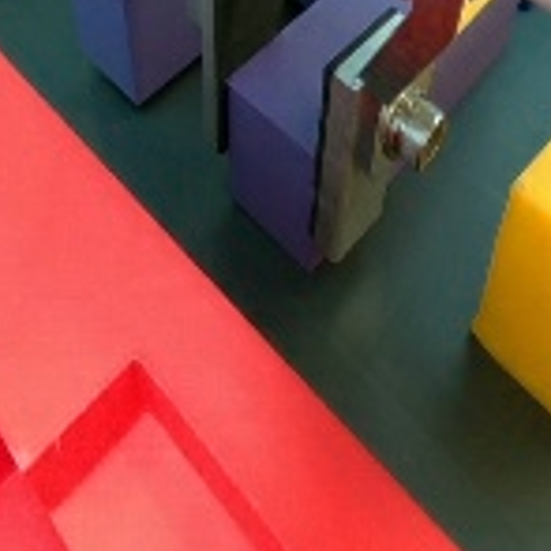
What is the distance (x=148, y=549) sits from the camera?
0.239 feet

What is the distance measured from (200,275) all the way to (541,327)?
3.04 inches

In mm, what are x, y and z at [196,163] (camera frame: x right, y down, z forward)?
(-23, -25, 171)

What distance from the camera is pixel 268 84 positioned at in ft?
0.507

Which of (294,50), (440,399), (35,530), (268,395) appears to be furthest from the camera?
(294,50)

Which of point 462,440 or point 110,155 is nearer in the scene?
point 462,440

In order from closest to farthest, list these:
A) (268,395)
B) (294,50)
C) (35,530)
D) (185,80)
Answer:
(268,395), (35,530), (294,50), (185,80)

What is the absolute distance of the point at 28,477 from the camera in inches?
2.71

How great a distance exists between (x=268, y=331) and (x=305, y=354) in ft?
0.033

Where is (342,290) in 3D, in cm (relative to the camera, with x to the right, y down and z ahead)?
(1.7, 0.3, 14.8)

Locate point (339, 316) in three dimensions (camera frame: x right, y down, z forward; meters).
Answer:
(0.015, 0.008, 0.144)

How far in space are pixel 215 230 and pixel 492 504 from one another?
0.084 meters

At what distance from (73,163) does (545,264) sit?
88 millimetres

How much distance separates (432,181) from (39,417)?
0.409 feet

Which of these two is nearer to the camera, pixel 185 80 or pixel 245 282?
pixel 245 282

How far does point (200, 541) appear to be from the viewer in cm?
7.3

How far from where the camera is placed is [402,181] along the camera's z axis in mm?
167

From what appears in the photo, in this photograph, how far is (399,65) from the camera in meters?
0.125

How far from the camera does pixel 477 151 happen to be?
0.172 meters

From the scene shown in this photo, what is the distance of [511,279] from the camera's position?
12.3 centimetres

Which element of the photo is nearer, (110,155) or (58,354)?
(58,354)

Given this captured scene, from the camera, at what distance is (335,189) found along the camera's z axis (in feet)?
0.445
